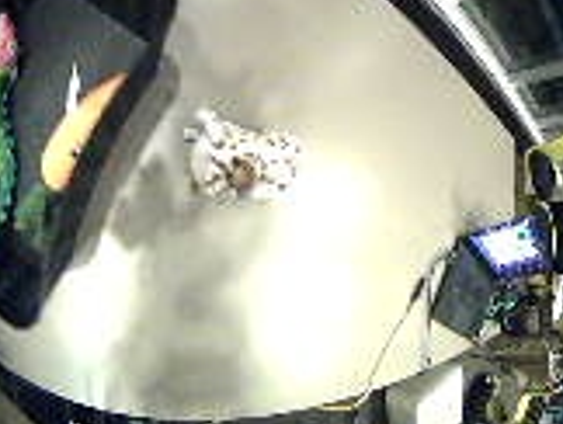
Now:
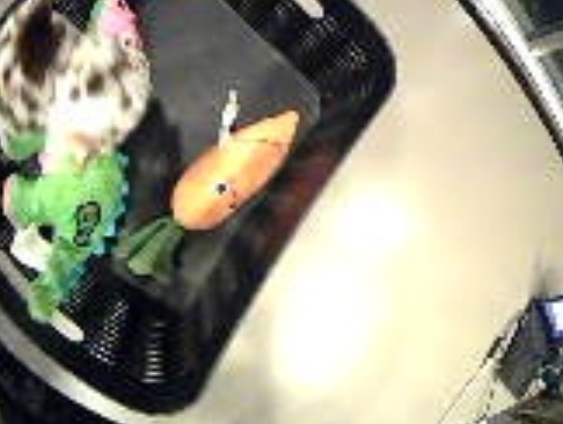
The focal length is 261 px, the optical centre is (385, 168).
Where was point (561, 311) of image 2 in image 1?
[493, 244]
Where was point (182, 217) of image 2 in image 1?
[50, 180]
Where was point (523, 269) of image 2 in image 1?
[439, 207]
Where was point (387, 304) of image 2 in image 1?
[260, 249]
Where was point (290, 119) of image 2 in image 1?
[120, 78]
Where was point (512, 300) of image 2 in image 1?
[431, 239]
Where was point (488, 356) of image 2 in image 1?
[414, 297]
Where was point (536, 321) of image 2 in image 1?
[469, 258]
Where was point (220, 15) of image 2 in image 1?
[74, 7]
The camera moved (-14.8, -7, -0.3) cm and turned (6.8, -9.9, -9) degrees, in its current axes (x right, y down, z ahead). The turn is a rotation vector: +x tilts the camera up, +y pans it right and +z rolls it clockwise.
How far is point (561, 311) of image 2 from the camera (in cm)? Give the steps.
In image 1: (493, 244)
Lens distortion: too large to triangulate
Estimated depth ≈ 66.1 cm
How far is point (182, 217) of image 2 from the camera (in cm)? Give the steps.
In image 1: (50, 180)
Lens distortion: too large to triangulate
Estimated depth ≈ 19.2 cm
